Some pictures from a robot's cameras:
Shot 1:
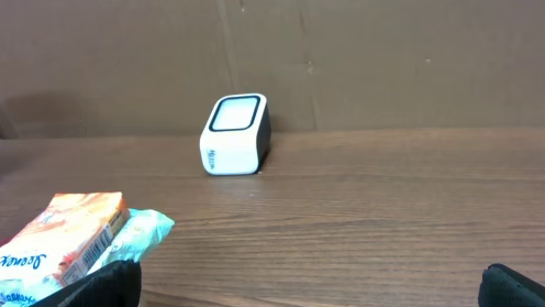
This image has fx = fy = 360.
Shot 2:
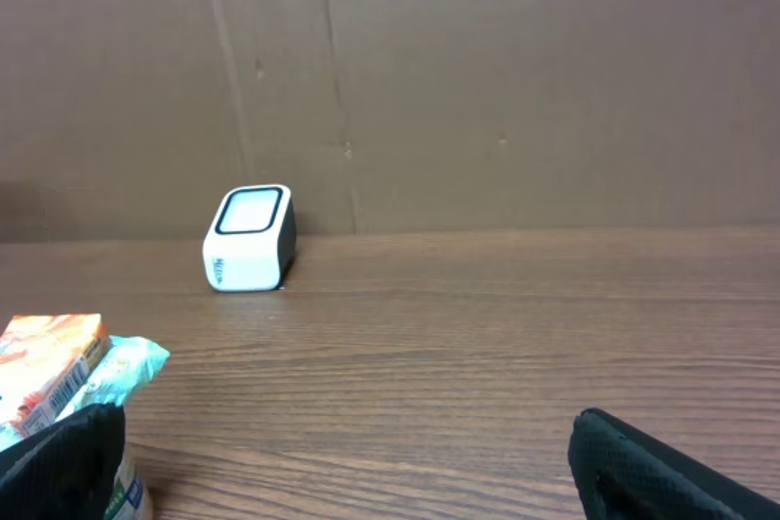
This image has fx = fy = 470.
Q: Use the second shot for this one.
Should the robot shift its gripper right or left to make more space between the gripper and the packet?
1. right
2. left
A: 1. right
